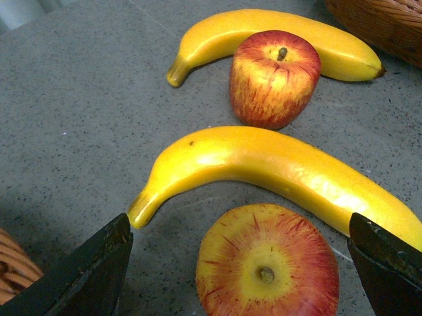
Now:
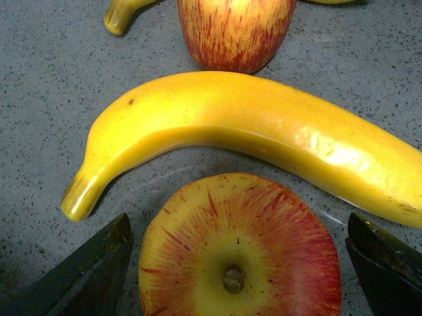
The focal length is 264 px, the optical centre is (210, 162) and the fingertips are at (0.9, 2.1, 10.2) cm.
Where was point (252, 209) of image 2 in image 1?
[282, 228]
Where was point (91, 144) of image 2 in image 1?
[156, 171]
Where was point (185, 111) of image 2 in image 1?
[232, 155]
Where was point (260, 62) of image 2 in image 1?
[286, 122]
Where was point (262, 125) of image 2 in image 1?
[287, 171]
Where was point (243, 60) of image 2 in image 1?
[274, 120]
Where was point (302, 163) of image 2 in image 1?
[315, 202]
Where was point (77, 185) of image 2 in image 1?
[142, 200]
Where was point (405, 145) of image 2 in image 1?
[391, 197]
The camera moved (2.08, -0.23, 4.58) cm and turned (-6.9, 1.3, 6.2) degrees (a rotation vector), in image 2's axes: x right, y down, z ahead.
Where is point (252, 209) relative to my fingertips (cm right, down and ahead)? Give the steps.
Same point in image 1: (282, 228)
Lens distortion: small
With the camera's turn undone = (282, 228) rotated by (6.9, -1.3, -6.2) degrees = (279, 187)
Parallax in x = 279 - 252 = 27 px
Pixels from centre = 279 - 210 = 69 px
Depth = (focal length * move right - pixels from centre * move ahead) / parallax = (264 * 2.08 - 69 * 4.58) / 27 = (549.12 - 316.02) / 27 = 233.1 / 27 = 8.6 cm
Right of the camera = (x - centre x) * depth / focal length = (252 - 210) * 8.6 / 264 = 1.4 cm
Down from the camera = (y - centre y) * depth / focal length = (209 - 162) * 8.6 / 264 = 1.5 cm
Offset = (right, down, depth) - fingertips = (1.4, 1.5, 8.6) - (0.9, 2.1, 10.2) = (0.5, -0.6, -1.6) cm
Between the fingers? maybe
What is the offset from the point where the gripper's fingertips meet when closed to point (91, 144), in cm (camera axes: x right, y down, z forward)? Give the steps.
Same point in image 1: (156, 171)
Lens distortion: small
With the camera's turn undone = (156, 171) rotated by (6.9, -1.3, -6.2) degrees = (149, 145)
Parallax in x = 149 - 91 = 58 px
Pixels from centre = 149 - 210 = -61 px
Depth = (focal length * move right - pixels from centre * move ahead) / parallax = (264 * 2.08 - (-61) * 4.58) / 58 = (549.12 - (-279.38)) / 58 = 828.5 / 58 = 14.3 cm
Right of the camera = (x - centre x) * depth / focal length = (91 - 210) * 14.3 / 264 = -6.4 cm
Down from the camera = (y - centre y) * depth / focal length = (144 - 162) * 14.3 / 264 = -1.0 cm
Offset = (right, down, depth) - fingertips = (-6.4, -1.0, 14.3) - (0.9, 2.1, 10.2) = (-7.3, -3.1, 4.1) cm
Between the fingers? no
